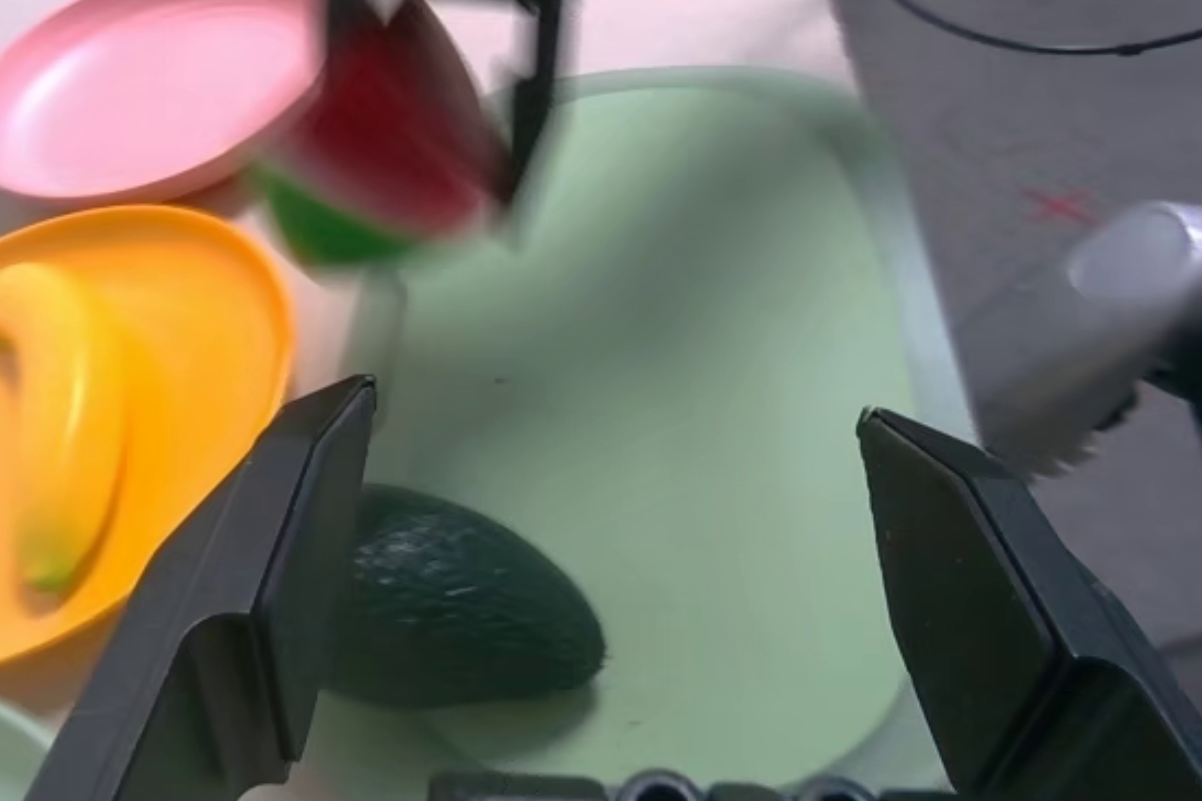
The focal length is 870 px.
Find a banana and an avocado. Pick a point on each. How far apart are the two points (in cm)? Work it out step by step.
Banana: at (58, 329), depth ≈ 31.9 cm
Avocado: at (452, 616), depth ≈ 20.7 cm
Difference across the image ≈ 17.6 cm
Depth difference = 31.9 − 20.7 = 11.2 cm
Total distance = √(difference across the image² + depth difference²) = √(17.6² + 11.2²) = 20.9 cm
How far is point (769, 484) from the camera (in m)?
0.268
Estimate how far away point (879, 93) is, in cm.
152.0
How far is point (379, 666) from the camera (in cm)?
20.7
